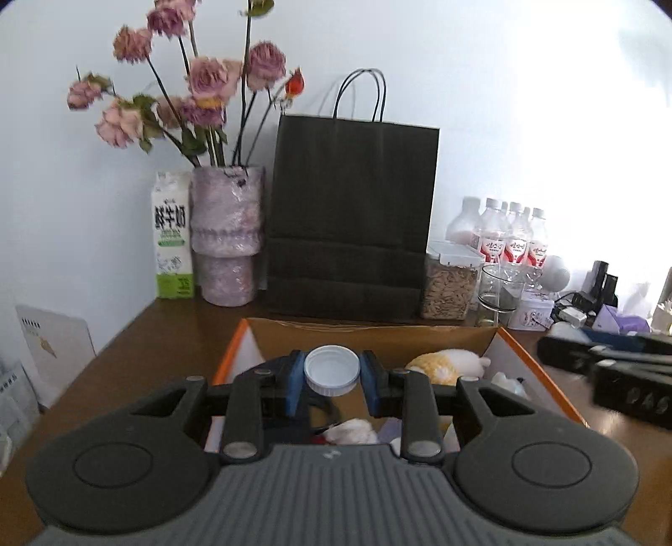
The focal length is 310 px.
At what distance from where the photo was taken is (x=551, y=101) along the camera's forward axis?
0.49m

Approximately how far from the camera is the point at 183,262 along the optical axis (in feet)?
1.74

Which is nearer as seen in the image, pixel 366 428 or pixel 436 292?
pixel 366 428

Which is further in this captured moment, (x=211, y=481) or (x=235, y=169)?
(x=235, y=169)

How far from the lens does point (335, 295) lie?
1.725 ft

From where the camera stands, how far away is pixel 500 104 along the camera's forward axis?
50.2cm

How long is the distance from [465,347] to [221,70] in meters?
0.48

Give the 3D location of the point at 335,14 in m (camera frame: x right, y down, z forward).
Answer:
(0.005, -0.514, 0.444)

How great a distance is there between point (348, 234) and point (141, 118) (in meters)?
0.38

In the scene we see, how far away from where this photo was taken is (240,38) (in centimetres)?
45.9

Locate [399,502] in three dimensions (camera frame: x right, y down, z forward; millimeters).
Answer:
(11, 38, 43)

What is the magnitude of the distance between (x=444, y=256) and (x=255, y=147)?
390 millimetres

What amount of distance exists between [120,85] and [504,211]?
0.88 meters

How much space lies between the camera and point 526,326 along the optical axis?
1.714 feet

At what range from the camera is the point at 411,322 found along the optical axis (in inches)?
21.05

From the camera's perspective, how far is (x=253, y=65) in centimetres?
33.6

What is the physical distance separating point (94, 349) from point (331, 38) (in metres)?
1.00

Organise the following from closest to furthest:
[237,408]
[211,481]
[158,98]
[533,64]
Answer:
[211,481] < [237,408] < [158,98] < [533,64]

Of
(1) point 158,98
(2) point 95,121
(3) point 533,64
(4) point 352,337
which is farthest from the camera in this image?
(2) point 95,121

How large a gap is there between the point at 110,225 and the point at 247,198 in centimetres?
40.3

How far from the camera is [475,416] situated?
70 millimetres

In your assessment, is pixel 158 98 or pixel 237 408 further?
pixel 158 98

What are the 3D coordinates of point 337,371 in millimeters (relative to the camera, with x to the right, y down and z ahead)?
(2, 41, 140)
